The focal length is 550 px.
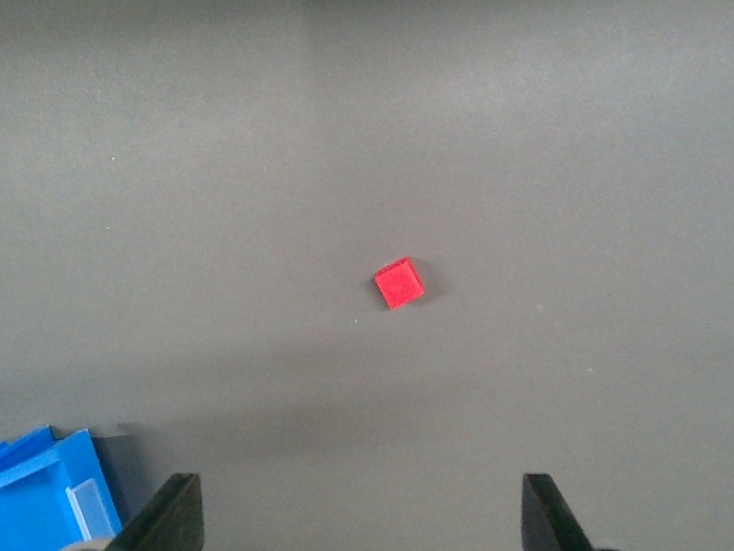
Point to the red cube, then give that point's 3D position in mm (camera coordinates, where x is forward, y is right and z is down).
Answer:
(399, 284), at (551, 33, 10)

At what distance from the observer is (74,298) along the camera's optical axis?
598mm

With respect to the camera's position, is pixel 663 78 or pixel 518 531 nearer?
pixel 663 78

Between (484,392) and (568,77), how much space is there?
0.325 meters

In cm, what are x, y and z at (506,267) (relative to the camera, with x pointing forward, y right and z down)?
(55.4, 14.1, -0.8)

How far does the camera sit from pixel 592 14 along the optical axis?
0.508 m

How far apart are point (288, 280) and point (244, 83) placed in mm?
198

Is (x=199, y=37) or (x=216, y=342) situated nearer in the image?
(x=199, y=37)

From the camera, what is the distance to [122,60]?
551 mm

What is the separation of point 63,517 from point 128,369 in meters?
0.207

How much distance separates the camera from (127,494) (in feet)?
2.085

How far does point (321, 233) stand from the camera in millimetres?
564

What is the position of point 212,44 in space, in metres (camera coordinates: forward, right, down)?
(0.541, -0.148, -0.221)

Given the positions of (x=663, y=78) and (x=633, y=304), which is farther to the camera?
(x=633, y=304)

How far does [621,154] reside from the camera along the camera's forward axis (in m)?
0.526

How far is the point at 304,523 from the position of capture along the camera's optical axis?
0.623 meters

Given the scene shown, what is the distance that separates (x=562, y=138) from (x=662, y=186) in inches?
4.30

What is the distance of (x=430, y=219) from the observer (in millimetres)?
552
